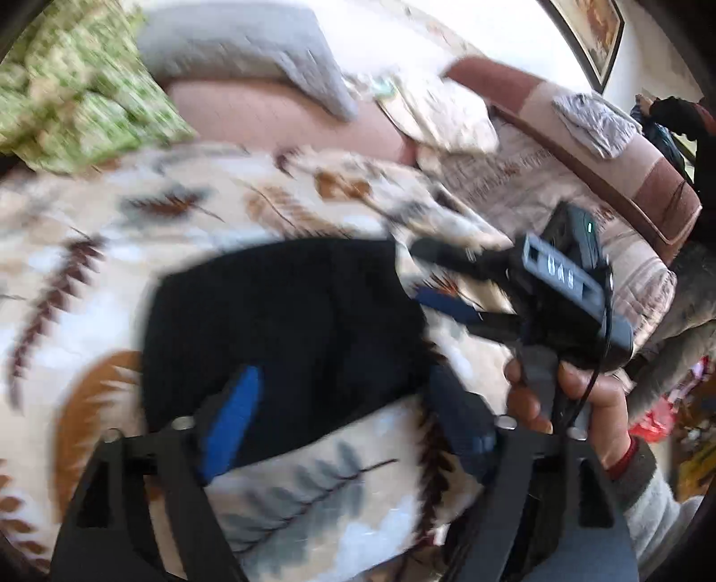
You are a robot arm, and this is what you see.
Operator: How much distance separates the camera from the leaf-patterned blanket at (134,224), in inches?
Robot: 10.0 inches.
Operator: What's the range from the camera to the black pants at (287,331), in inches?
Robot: 9.0 inches.
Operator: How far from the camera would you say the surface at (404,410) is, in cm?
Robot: 22.2 centimetres.
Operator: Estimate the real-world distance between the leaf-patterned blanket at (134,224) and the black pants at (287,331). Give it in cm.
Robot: 23.4 centimetres.
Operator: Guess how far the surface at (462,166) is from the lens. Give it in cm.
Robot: 66.5 centimetres.
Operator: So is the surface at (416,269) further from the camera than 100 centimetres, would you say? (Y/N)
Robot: N.
